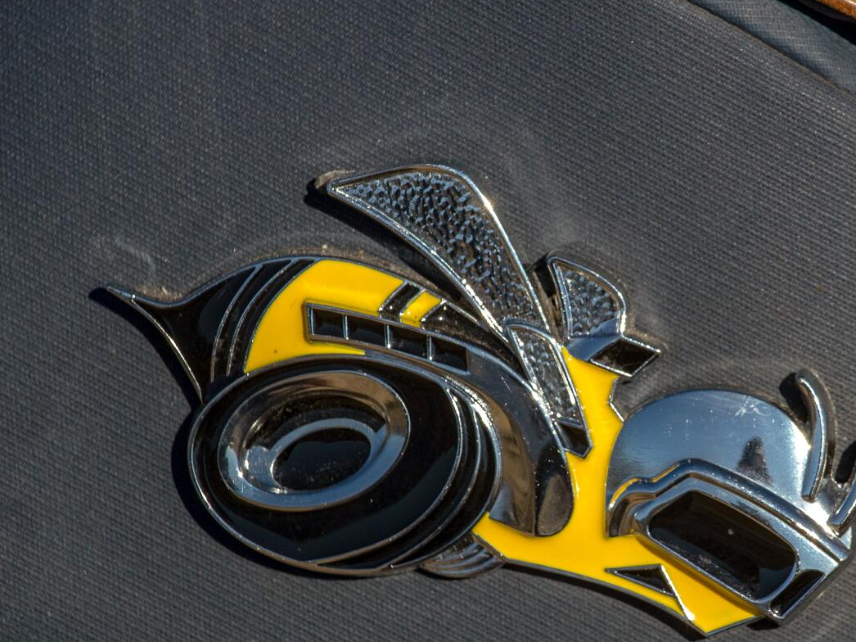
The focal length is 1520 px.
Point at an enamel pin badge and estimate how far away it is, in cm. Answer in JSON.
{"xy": [496, 422], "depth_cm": 18.1}
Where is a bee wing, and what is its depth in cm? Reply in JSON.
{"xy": [448, 237], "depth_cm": 17.8}
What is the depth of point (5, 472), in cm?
18.5
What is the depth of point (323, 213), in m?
0.18
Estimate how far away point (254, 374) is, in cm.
18.0
